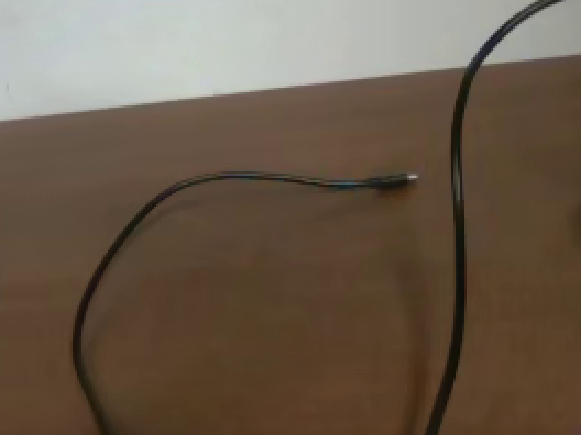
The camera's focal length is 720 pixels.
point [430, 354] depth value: 34 cm
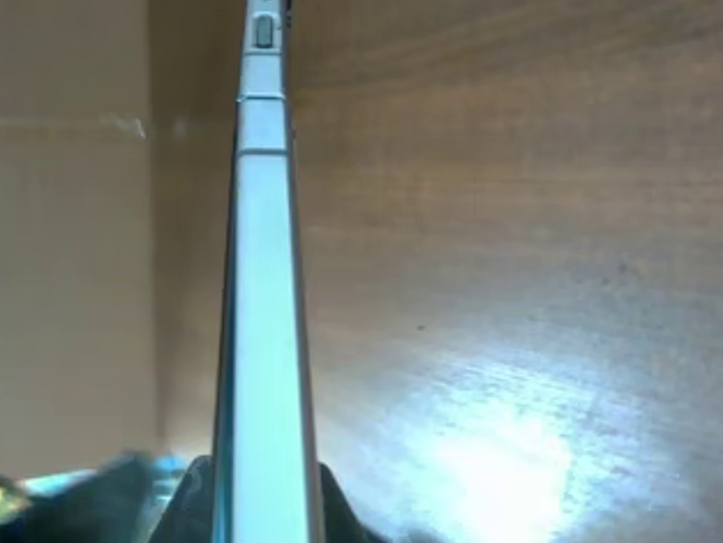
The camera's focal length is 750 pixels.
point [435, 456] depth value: 49 cm
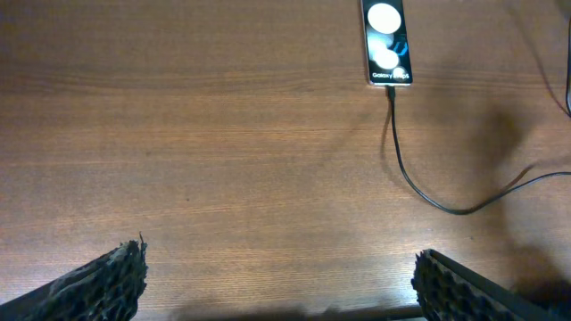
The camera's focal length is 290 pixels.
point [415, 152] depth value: 44 cm
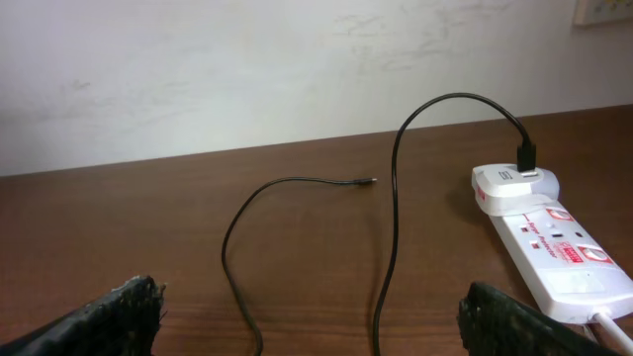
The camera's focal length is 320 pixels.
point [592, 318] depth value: 23 cm
